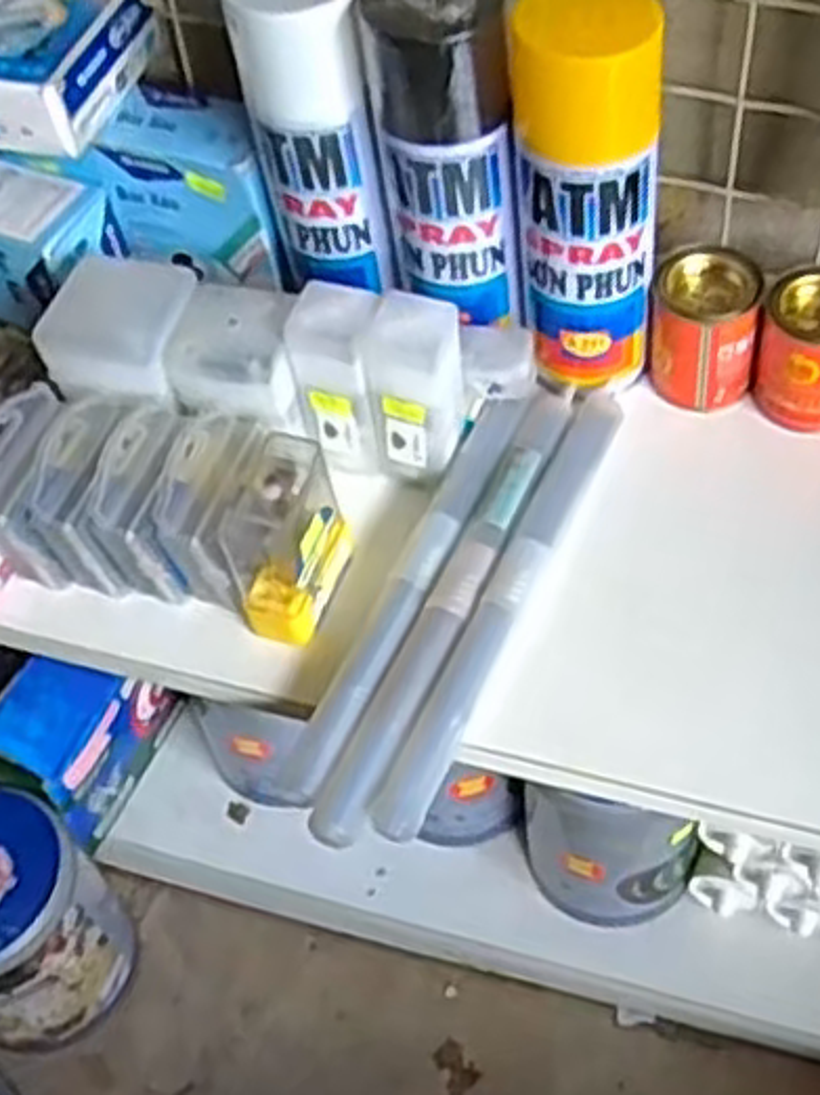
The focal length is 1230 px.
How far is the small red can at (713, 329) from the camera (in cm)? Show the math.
Opposite edges: (713, 246), (695, 411)
Physical size ≈ 8.6 cm
Size in pixels = √((713 − 695)² + (411 − 246)²) = 166 px
Depth = focal length × physical size / size in pixels = 1230 × 8.6 / 166 = 63.7 cm
